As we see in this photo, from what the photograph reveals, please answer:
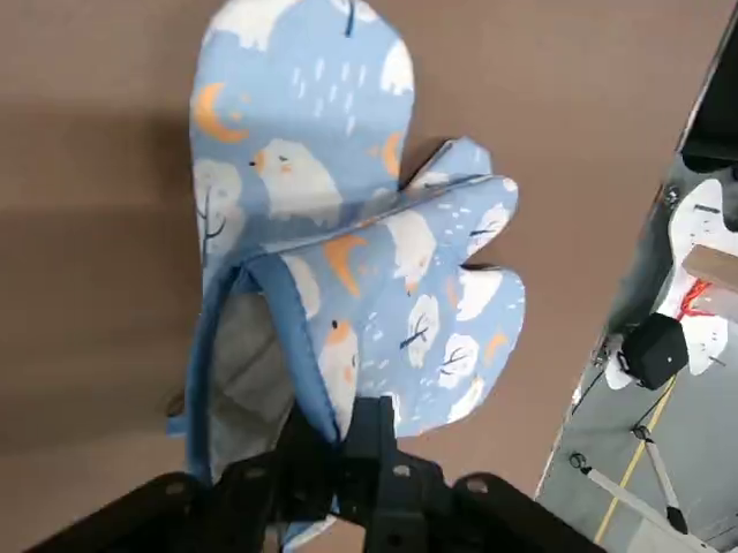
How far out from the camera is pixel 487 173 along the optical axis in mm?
272

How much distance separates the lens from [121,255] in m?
0.216

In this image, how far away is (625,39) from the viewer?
0.967ft

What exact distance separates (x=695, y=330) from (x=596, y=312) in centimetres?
184.2

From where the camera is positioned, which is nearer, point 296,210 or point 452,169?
point 296,210

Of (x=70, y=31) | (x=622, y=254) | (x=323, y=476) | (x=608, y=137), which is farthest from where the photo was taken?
(x=622, y=254)

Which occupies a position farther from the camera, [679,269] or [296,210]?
[679,269]

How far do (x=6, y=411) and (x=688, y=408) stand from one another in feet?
9.848

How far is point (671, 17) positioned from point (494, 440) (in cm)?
36.3

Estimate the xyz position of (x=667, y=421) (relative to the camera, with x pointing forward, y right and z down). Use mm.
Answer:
(2383, 1588, 755)

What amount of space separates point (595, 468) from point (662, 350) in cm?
95.5

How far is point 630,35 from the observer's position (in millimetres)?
295

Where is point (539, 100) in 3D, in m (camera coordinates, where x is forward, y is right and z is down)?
(0.285, 0.107, -0.116)

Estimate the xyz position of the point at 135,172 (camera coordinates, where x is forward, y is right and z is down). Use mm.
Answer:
(204, -109, -50)

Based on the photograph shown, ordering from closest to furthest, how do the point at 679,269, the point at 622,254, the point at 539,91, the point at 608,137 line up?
the point at 539,91 → the point at 608,137 → the point at 622,254 → the point at 679,269

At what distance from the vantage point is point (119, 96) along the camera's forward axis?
0.625ft

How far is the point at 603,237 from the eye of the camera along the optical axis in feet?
1.207

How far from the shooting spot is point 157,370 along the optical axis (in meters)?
0.248

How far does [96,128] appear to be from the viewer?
0.191 meters

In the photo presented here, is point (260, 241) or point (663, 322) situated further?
point (663, 322)

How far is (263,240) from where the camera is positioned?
0.731 feet

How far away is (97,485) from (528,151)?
341 mm

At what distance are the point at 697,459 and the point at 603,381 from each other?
4.967 feet
